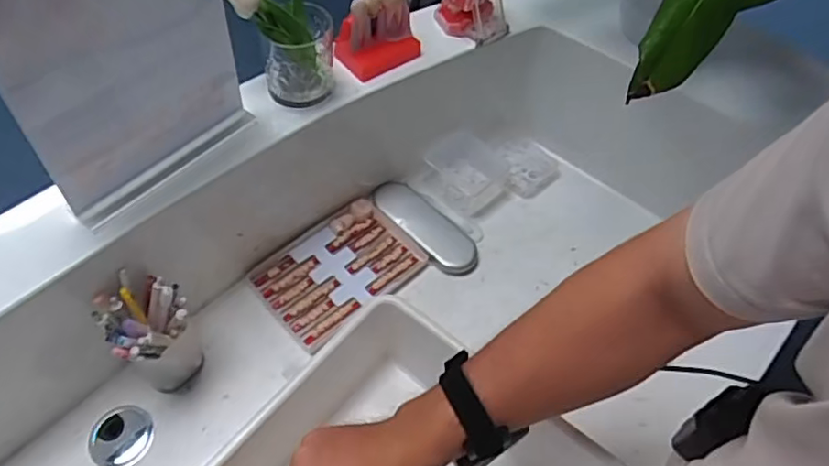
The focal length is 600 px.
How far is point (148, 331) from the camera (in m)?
0.60
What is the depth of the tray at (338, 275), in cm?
77.2
